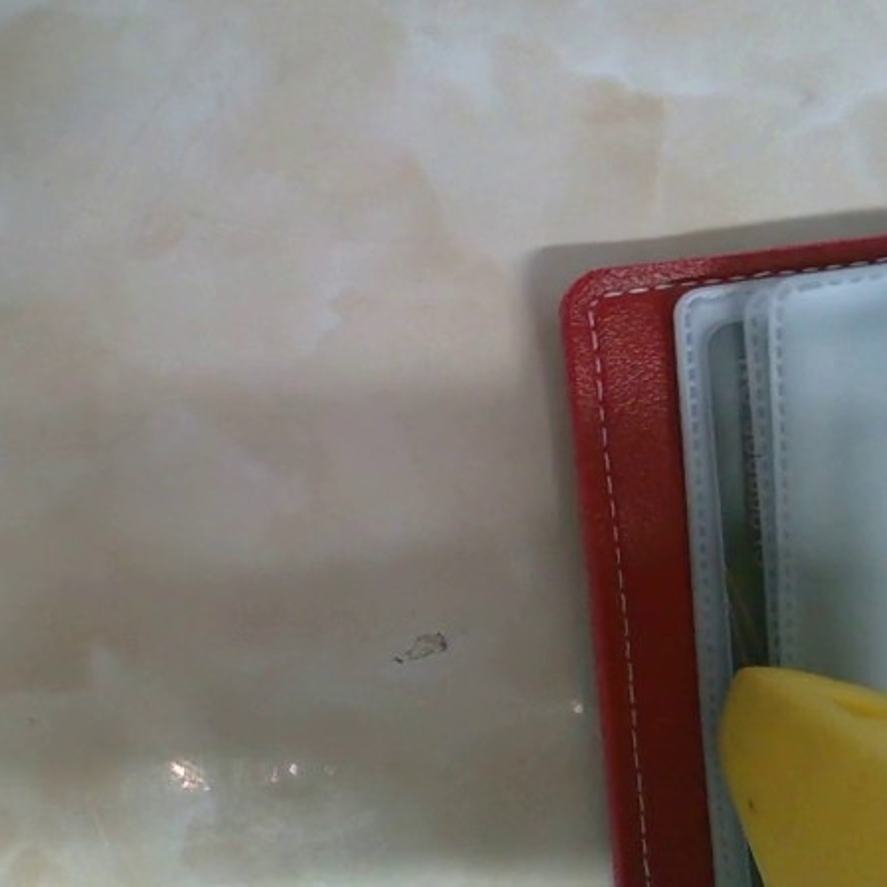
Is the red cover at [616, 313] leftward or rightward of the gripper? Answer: Right for the red cover.
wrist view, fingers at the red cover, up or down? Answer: Up, in its own frame.
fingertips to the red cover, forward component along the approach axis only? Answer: Approx. 2.4 cm.
